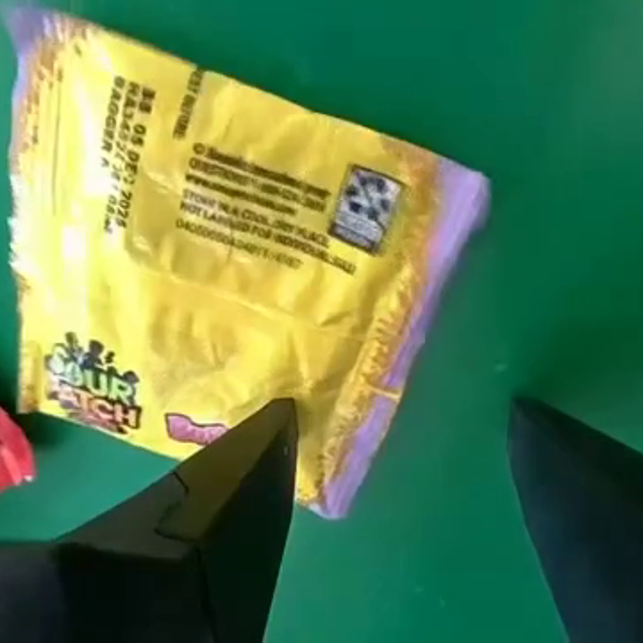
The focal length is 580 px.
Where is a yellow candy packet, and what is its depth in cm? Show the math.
Pixel: (240, 231)
Edges: (15, 201), (414, 352)
Size in the image = sqrt((414 - 15)^2 + (352 - 201)^2) = 427 px
Actual size ≈ 7.6 cm
Depth = focal length * actual size / size in the image = 580 * 7.6 / 427 = 10.3 cm
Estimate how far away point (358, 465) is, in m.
0.115
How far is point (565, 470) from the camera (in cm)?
8.3
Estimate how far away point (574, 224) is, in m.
0.093
